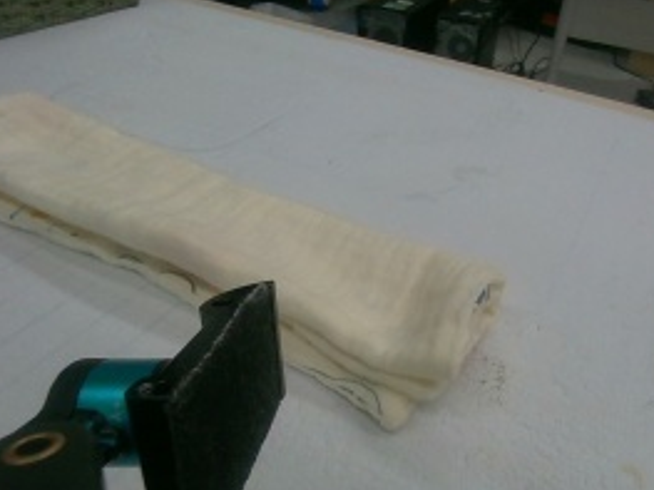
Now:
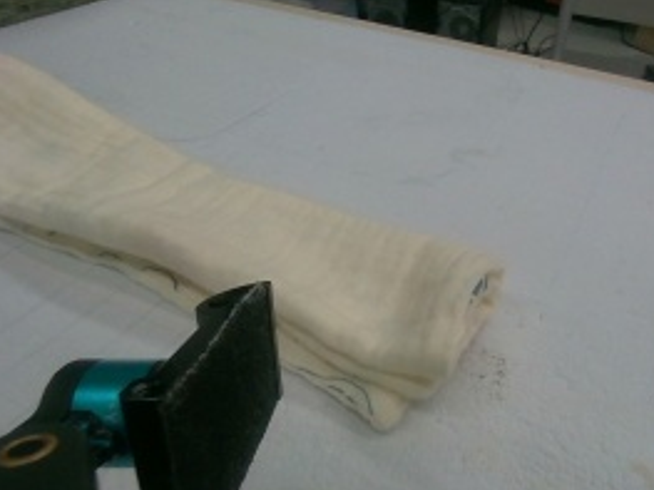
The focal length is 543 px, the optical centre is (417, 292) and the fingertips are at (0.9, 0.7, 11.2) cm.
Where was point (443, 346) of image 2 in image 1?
[449, 351]
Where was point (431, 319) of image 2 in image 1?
[437, 326]
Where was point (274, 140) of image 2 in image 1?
[284, 153]
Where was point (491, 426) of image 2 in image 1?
[491, 428]
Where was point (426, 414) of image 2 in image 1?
[431, 415]
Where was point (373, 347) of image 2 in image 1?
[382, 351]
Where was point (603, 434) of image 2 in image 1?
[596, 437]
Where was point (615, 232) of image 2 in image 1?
[608, 250]
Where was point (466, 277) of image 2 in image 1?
[470, 286]
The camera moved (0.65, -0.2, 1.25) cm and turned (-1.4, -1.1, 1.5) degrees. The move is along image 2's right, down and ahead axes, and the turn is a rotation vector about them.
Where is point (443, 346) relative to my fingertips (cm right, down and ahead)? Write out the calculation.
In image 1: (449, 351)
Lens distortion: small
Corrected for the turn = (449, 351) rotated by (1.4, 1.1, -1.5) degrees = (461, 337)
Disparity in x = 461 - 443 = 18 px
Pixels from centre = 461 - 417 = 44 px
Depth = (focal length × move right - pixels from centre × move ahead) / disparity = (543 × 0.65 - 44 × 1.25) / 18 = (352.95 - 55) / 18 = 297.95 / 18 = 16.6 cm
Right of the camera = (x - centre x) × depth / focal length = (443 - 417) × 16.6 / 543 = 0.8 cm
Down from the camera = (y - centre y) × depth / focal length = (346 - 292) × 16.6 / 543 = 1.7 cm
From the fingertips = (right, down, depth) - fingertips = (0.8, 1.7, 16.6) - (0.9, 0.7, 11.2) = (-0.1, 1.0, 5.4) cm
Between the fingers? no
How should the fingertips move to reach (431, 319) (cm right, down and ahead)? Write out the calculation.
In image 1: (437, 326)
Lens distortion: small
Corrected for the turn = (437, 326) rotated by (1.4, 1.1, -1.5) degrees = (448, 312)
Disparity in x = 448 - 431 = 17 px
Pixels from centre = 448 - 417 = 31 px
Depth = (focal length × move right - pixels from centre × move ahead) / disparity = (543 × 0.65 - 31 × 1.25) / 17 = (352.95 - 38.75) / 17 = 314.2 / 17 = 18.5 cm
Right of the camera = (x - centre x) × depth / focal length = (431 - 417) × 18.5 / 543 = 0.5 cm
Down from the camera = (y - centre y) × depth / focal length = (319 - 292) × 18.5 / 543 = 0.9 cm
From the fingertips = (right, down, depth) - fingertips = (0.5, 0.9, 18.5) - (0.9, 0.7, 11.2) = (-0.4, 0.2, 7.3) cm
Between the fingers? no
